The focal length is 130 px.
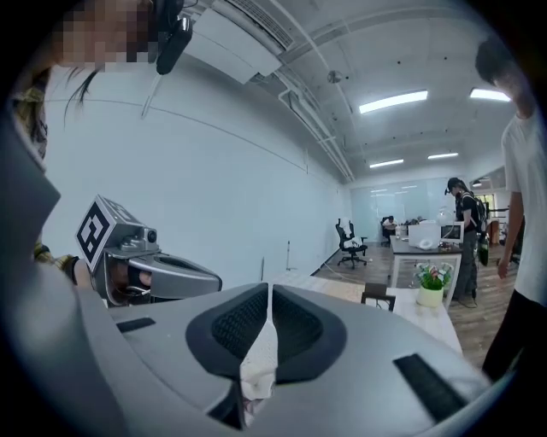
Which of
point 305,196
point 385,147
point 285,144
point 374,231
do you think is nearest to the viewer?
point 285,144

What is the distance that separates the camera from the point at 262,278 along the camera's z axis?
1.38 m

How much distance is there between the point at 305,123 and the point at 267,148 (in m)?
0.82

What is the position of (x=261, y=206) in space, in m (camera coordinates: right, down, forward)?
(-0.131, -0.113, 1.443)

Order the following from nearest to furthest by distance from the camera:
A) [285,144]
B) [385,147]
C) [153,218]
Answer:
[153,218], [285,144], [385,147]

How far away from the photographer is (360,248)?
2.37 meters

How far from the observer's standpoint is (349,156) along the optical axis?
3881mm

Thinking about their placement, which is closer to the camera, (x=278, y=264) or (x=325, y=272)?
(x=278, y=264)

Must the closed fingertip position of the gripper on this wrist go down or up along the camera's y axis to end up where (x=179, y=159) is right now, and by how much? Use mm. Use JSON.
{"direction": "up", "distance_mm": 484}

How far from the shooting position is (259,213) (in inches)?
55.65

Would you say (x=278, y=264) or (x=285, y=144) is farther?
(x=285, y=144)

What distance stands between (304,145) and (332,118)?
3.565 feet

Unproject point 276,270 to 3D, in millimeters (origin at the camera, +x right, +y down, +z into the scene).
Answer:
(36, 695, 1561)

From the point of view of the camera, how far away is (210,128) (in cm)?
99.2

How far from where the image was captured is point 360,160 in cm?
418.9

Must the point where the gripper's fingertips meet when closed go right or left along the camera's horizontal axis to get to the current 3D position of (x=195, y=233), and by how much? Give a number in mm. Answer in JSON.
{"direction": "left", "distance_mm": 596}

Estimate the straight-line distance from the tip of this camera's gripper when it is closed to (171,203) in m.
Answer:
0.99

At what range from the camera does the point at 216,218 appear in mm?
1047

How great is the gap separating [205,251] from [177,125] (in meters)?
1.06

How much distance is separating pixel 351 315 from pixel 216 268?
1.16m

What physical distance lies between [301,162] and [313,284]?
2029 mm

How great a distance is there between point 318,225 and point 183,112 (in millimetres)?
2649

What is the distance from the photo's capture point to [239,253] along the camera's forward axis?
1.20 m

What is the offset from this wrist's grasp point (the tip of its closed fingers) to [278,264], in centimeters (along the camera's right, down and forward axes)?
(6.5, 56.1, 148.4)

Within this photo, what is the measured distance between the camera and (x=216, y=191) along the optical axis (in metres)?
1.05

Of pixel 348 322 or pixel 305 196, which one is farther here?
pixel 305 196

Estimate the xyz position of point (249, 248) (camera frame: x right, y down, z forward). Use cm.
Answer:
(-24.9, 33.3, 128.3)
